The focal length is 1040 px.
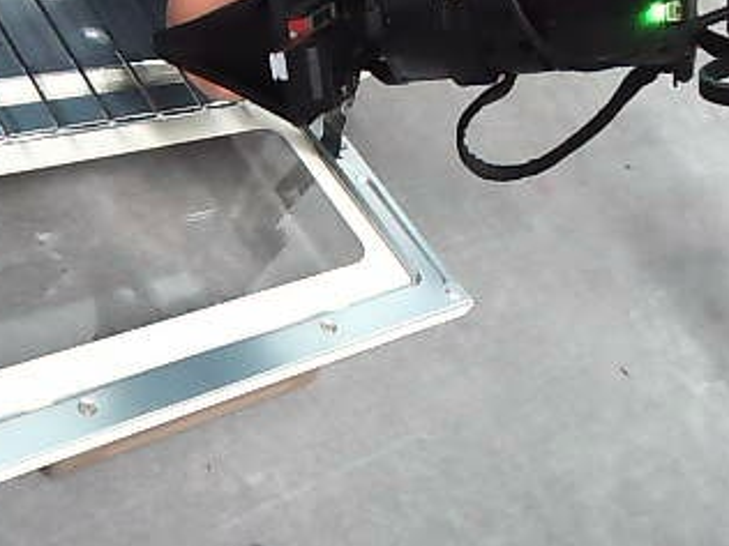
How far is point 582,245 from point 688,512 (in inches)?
6.91

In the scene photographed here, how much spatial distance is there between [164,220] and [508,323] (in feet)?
0.64

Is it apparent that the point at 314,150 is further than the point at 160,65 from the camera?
Yes

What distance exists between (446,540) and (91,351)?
183 millimetres

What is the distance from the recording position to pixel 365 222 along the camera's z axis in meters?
0.51

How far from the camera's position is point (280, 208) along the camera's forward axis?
0.55m

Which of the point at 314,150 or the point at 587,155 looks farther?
the point at 587,155

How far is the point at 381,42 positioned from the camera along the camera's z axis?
1.429 ft

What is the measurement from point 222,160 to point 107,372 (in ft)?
0.64

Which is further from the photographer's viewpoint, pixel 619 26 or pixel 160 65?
pixel 160 65

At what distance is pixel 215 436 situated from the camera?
443 mm

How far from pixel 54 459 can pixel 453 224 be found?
0.31m

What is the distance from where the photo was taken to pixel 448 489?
485 mm

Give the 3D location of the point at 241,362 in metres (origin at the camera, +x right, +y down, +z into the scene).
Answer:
(-0.049, 0.036, 0.418)

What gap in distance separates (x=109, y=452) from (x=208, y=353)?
0.188 ft

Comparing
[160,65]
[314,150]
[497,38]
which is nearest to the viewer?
[497,38]

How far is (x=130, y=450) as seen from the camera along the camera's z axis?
0.42m

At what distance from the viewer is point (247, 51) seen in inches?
17.87

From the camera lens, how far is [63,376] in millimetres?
376

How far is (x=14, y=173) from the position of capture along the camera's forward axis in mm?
480

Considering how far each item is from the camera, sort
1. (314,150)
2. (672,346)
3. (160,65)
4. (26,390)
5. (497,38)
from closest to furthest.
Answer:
1. (26,390)
2. (497,38)
3. (160,65)
4. (314,150)
5. (672,346)

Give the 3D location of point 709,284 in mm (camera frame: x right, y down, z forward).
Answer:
(213, 8, 687)

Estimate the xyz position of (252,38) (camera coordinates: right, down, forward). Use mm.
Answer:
(-48, -100, 449)
